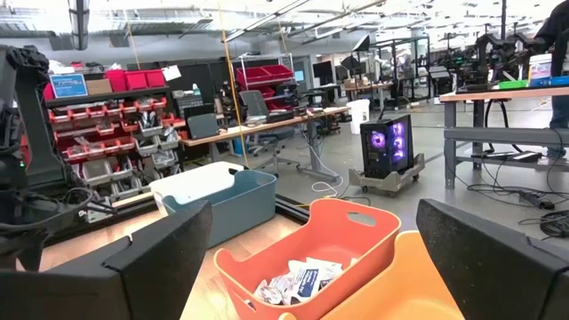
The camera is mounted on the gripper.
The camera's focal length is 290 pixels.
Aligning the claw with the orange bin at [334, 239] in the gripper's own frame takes 0.064 m right and 0.212 m down.
